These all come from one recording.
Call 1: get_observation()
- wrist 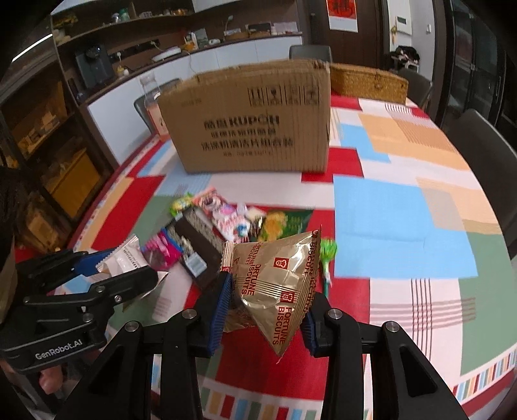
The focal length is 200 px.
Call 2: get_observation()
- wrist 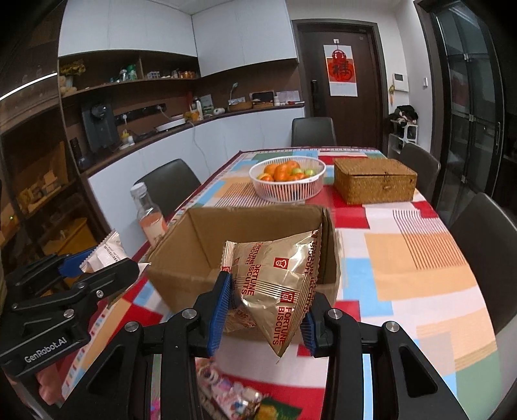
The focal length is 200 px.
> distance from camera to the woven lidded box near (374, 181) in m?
0.488
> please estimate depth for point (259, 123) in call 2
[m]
1.866
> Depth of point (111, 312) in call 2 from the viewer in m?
0.319
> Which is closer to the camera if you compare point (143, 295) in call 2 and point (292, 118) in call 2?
point (143, 295) in call 2
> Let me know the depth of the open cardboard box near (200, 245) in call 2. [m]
0.366
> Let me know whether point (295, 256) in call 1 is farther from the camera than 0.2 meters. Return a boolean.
False
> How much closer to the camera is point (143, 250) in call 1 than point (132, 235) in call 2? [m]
0.776
